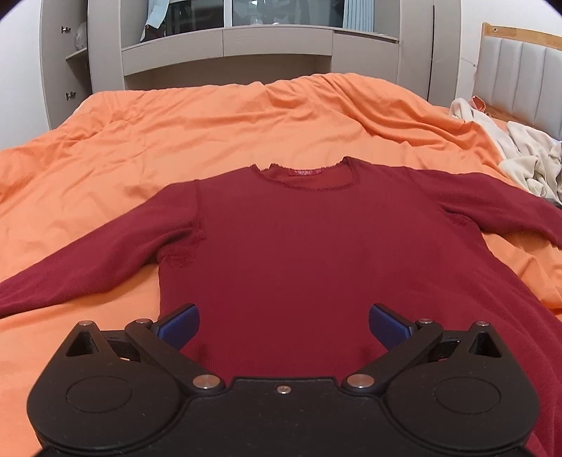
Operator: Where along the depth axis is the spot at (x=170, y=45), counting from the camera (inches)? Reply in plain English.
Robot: The depth of the spot at (x=170, y=45) is 46.4 in.
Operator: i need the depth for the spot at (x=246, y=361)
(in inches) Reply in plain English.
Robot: Measured from the camera, the spot at (x=246, y=361) is 7.1 in away.
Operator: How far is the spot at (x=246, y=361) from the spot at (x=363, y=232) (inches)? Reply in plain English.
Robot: The real-world distance between the spot at (x=246, y=361) and the spot at (x=363, y=232) is approximately 7.4 in.
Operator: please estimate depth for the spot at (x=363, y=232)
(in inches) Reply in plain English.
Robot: Seen from the camera, the spot at (x=363, y=232) lies at a depth of 11.3 in.
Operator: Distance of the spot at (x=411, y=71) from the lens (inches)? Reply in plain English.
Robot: From the lens, the spot at (x=411, y=71) is about 54.7 in away.
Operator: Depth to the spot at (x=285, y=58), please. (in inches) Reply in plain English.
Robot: From the viewpoint of this photo, the spot at (x=285, y=58) is 55.4 in away.
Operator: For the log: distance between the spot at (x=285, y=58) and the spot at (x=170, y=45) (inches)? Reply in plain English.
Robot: The spot at (x=170, y=45) lies at a distance from the spot at (x=285, y=58) of about 29.6 in.
